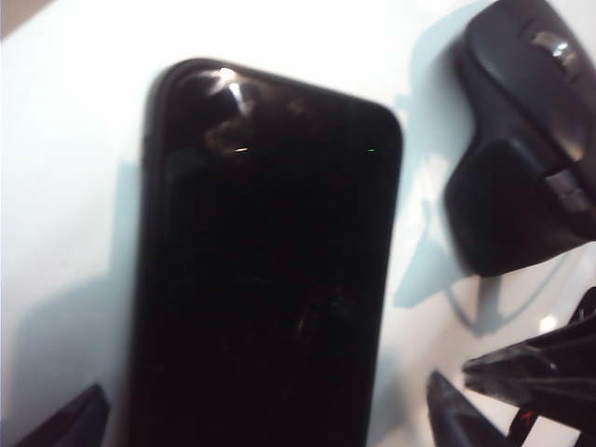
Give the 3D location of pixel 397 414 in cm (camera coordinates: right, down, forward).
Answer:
(4.0, 8.4, 18.7)

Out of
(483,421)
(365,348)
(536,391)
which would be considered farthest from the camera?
(365,348)

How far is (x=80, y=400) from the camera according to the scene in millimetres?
91

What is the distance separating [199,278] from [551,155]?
0.122 metres

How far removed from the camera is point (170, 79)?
0.097 m

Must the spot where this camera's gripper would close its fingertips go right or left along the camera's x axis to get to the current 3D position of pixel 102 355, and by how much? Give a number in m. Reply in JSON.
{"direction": "left", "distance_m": 0.040}

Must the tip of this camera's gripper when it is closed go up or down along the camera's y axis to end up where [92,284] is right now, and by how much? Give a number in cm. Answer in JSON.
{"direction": "up", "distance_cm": 2.4}

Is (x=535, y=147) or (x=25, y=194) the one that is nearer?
(x=25, y=194)

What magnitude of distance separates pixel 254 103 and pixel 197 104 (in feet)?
0.049

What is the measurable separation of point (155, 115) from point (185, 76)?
11 millimetres

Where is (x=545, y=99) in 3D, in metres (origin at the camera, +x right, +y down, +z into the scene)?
(0.082, -0.043, 0.145)

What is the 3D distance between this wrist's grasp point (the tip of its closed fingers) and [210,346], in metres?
0.025

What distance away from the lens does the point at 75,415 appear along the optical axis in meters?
0.084

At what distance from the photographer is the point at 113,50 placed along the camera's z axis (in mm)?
92

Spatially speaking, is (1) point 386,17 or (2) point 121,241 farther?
(1) point 386,17

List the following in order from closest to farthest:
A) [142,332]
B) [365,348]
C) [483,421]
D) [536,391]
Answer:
[483,421] < [142,332] < [536,391] < [365,348]

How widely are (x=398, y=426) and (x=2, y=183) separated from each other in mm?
176

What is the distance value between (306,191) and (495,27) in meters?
0.090

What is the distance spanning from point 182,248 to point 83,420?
0.041m

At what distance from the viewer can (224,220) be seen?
0.356 feet

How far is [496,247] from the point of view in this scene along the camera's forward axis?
17.6 cm

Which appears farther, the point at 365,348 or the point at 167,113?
the point at 365,348

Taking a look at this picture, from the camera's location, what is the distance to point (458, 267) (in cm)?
19.2

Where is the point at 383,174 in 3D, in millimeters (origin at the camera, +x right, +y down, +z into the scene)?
(26, -17, 140)

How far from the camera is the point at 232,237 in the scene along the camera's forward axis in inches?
4.37

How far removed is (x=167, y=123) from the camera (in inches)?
3.79

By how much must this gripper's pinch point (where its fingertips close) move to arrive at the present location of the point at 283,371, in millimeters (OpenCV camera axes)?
(2, 7, 36)
